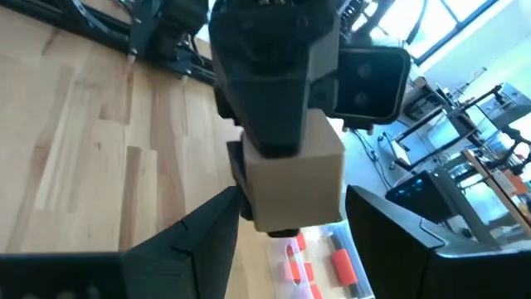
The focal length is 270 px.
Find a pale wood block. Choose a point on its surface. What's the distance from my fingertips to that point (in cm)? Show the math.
Where the fingertips would meet: at (297, 196), depth ~ 10.9 cm
Pale wood block: at (294, 182), depth ~ 9.1 cm
Ahead = object depth - fingertip depth = 9.1 - 10.9 = -1.8 cm
Right of the fingertips ~ -0.3 cm
Down from the fingertips ~ -0.8 cm
Straight-line distance = sqrt(ahead**2 + right**2 + down**2) = sqrt((-1.8)**2 + (-0.3)**2 + (-0.8)**2) = 2.0 cm
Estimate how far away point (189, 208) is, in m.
0.411
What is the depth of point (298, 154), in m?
0.086
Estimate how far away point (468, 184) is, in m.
2.847
